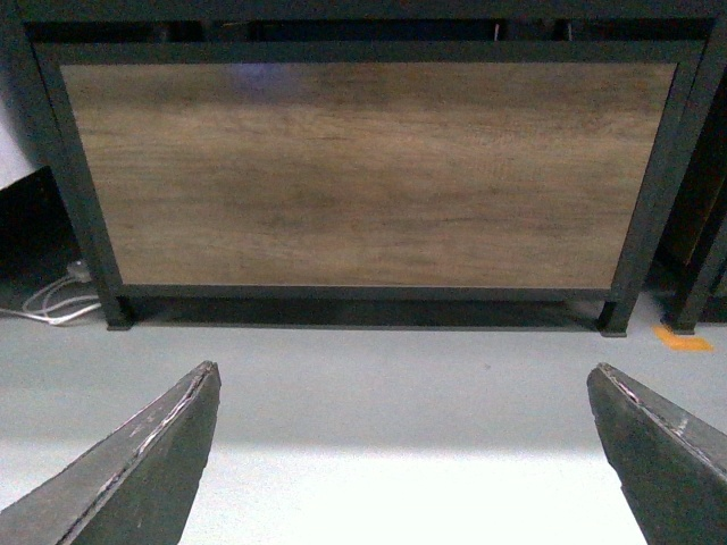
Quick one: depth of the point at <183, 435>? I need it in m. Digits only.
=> 0.082
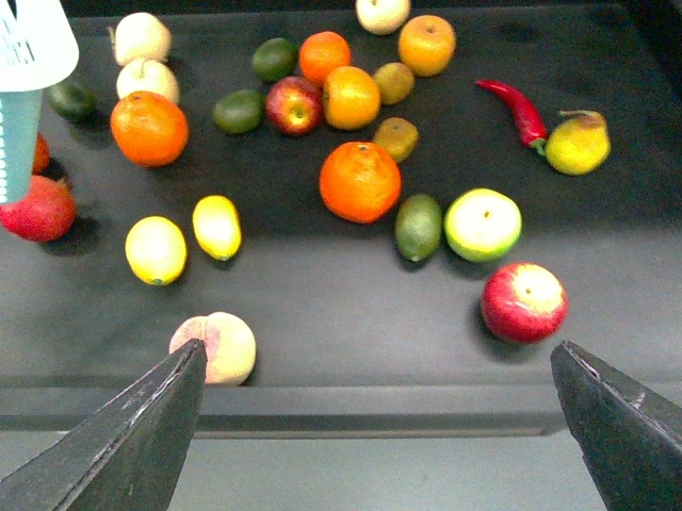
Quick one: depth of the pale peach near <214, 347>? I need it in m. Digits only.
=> 0.411
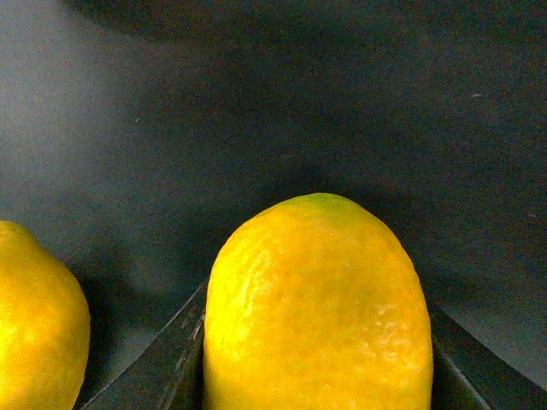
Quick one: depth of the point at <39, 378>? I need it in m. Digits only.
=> 0.089
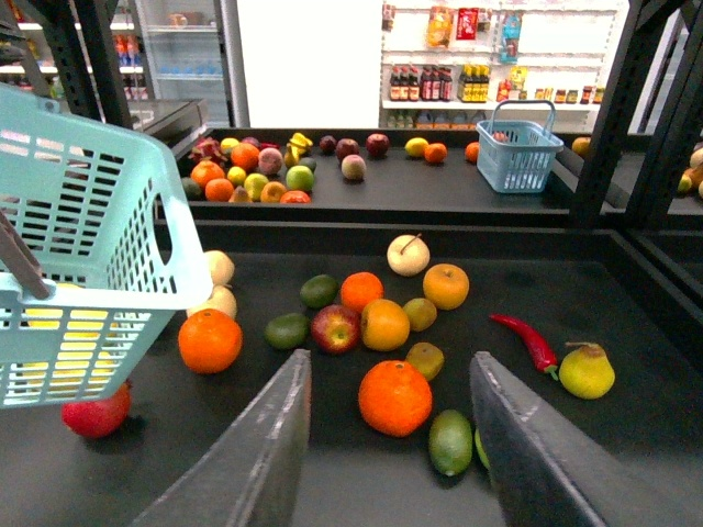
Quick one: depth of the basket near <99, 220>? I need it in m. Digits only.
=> 0.546
